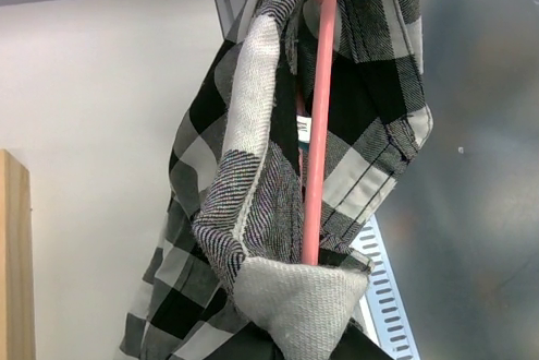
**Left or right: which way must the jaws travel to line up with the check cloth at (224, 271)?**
Left, as far as I can tell.

